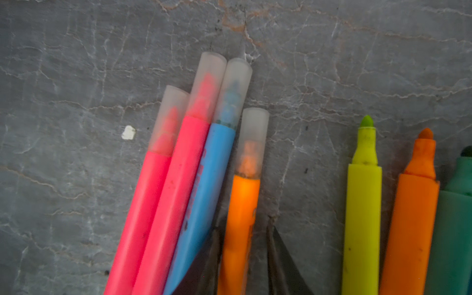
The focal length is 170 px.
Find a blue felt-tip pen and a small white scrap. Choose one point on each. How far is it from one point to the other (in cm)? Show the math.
Blue felt-tip pen: at (195, 228), depth ≈ 8.7 cm
Small white scrap: at (128, 133), depth ≈ 10.5 cm
Difference in the image plane ≈ 6.7 cm
Depth difference = 10.5 - 8.7 = 1.8 cm
Straight-line distance = sqrt(difference in the image plane^2 + depth difference^2) = sqrt(6.7^2 + 1.8^2) = 6.9 cm
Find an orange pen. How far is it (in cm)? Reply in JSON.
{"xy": [408, 246], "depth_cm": 8.3}
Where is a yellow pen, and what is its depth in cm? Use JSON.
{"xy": [364, 172], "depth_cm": 8.7}
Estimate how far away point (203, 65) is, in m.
0.092
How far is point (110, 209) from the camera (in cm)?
10.2
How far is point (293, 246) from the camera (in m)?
0.096
